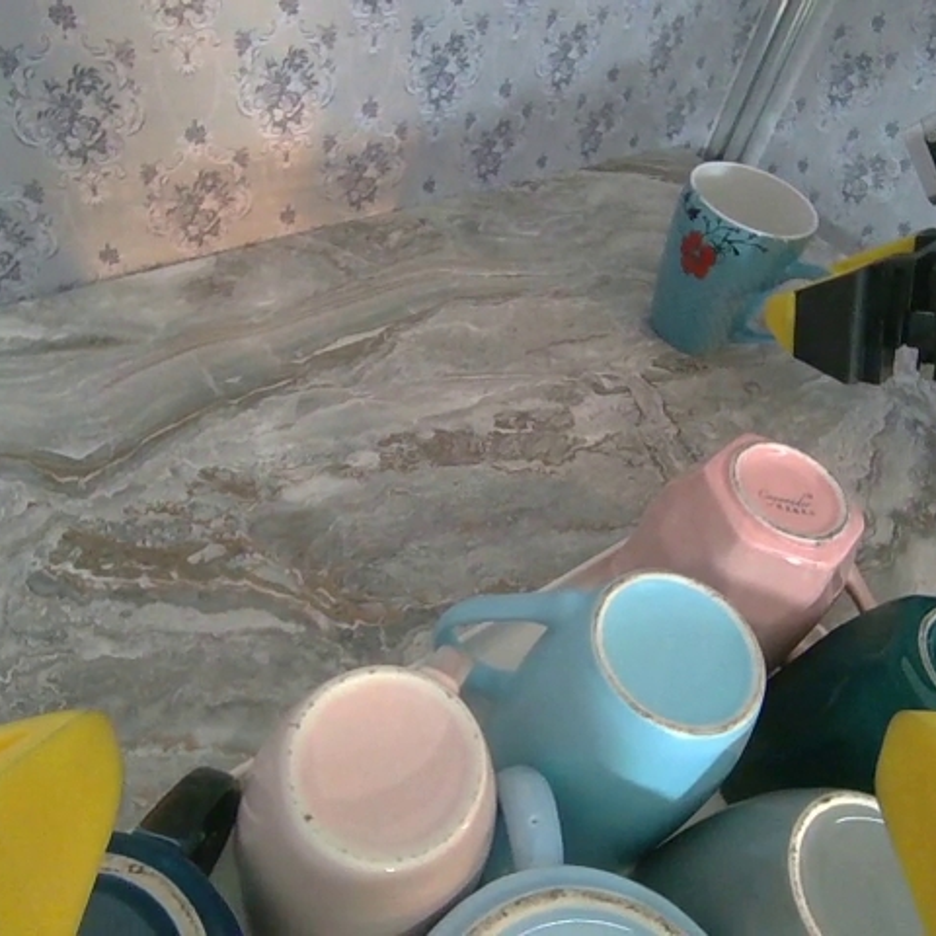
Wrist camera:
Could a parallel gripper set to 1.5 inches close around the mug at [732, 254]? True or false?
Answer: false
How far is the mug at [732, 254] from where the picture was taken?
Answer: approximately 44.4 centimeters
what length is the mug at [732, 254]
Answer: approximately 11.6 centimeters
